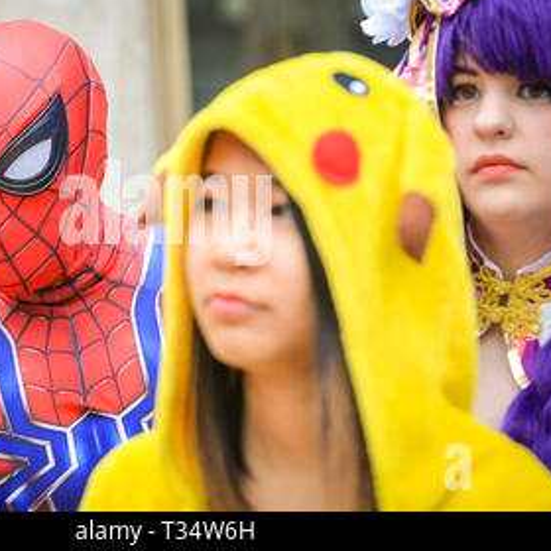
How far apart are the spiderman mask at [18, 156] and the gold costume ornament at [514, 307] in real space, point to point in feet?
1.5ft
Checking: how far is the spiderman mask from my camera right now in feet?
4.2ft
